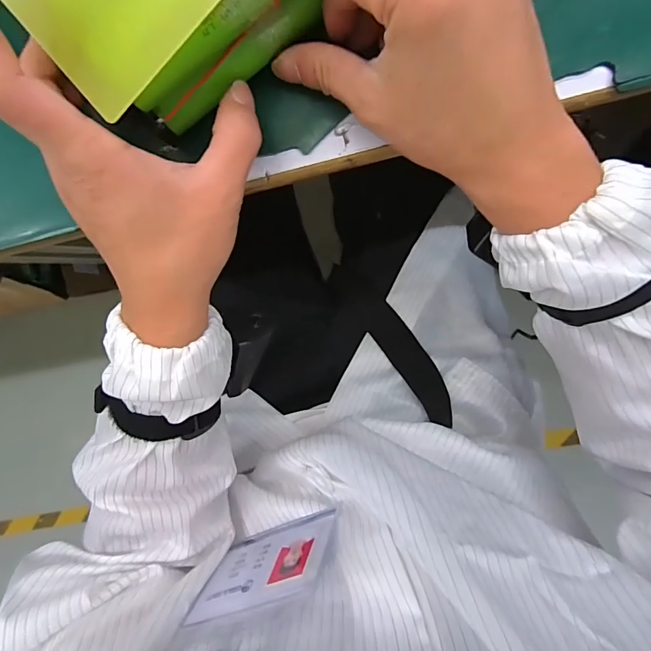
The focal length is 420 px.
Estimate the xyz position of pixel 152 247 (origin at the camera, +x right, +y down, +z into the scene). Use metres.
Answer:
(-0.079, -0.036, 0.192)

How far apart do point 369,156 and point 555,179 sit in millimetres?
94

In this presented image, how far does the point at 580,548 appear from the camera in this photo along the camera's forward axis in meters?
0.218

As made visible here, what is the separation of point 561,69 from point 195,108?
18.7 cm

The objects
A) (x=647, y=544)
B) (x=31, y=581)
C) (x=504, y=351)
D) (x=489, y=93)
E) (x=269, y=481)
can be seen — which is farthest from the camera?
(x=504, y=351)

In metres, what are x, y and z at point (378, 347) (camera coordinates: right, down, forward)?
(0.048, 0.020, 0.392)

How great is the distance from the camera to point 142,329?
22.4 centimetres

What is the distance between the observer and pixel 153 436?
251 mm

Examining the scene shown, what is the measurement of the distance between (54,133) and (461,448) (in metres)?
0.301

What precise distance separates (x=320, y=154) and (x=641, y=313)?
0.591 feet

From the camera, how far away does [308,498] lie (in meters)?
0.318

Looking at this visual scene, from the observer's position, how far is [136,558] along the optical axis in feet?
0.878

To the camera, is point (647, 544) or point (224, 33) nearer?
point (224, 33)

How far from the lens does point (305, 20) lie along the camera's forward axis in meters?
0.198

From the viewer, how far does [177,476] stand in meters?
0.260

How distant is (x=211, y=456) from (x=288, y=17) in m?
0.262

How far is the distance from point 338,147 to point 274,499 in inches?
10.08

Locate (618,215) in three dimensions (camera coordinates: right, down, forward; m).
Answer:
(0.126, -0.047, 0.182)

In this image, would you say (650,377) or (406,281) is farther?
(406,281)

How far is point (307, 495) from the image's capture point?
1.047 feet

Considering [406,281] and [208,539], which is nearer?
[208,539]

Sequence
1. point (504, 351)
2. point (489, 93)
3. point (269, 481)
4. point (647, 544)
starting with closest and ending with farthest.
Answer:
point (489, 93)
point (647, 544)
point (269, 481)
point (504, 351)

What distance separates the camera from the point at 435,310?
1.287 feet
